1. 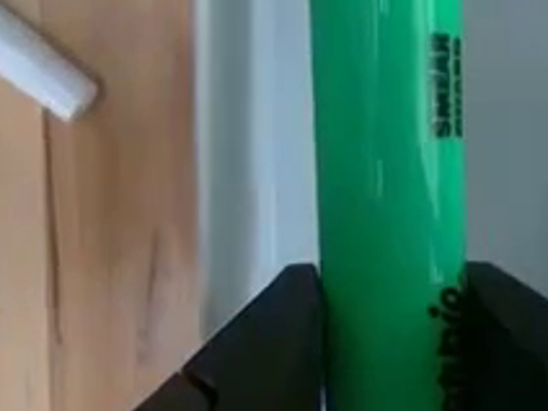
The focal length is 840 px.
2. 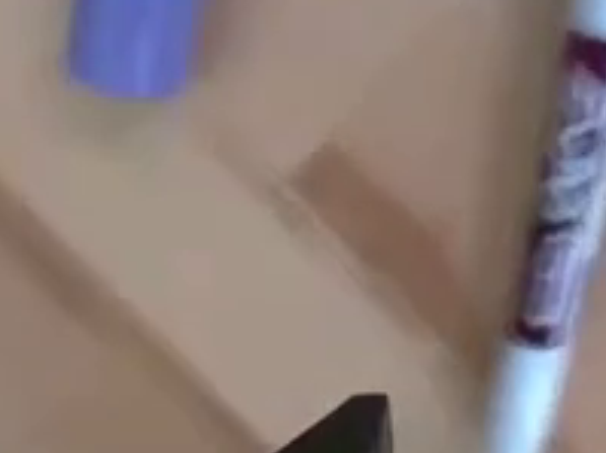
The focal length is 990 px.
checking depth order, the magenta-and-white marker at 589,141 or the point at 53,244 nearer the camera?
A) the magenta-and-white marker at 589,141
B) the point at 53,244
A
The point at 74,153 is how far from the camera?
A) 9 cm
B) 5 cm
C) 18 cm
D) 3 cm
C
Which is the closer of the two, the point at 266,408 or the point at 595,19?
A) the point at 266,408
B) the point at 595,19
B
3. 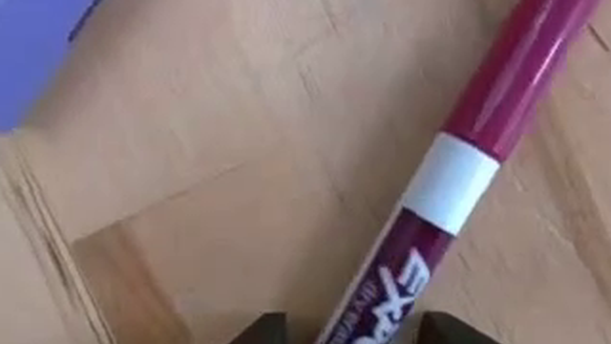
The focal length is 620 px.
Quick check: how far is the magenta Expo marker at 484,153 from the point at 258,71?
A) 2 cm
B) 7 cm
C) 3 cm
C
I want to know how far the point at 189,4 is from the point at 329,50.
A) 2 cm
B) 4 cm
A
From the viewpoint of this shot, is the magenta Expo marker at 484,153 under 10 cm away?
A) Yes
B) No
A
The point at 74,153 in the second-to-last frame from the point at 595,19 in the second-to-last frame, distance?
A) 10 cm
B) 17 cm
A
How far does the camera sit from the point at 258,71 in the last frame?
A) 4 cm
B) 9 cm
B
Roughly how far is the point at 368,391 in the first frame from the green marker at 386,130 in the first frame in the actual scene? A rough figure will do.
3 cm.
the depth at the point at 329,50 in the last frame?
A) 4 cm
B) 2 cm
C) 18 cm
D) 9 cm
D
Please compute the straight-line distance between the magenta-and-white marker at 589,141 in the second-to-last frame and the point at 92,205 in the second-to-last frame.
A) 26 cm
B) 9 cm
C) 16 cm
B
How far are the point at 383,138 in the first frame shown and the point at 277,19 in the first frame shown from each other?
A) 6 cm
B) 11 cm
A
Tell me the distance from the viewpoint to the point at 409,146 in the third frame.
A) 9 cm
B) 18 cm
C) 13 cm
A
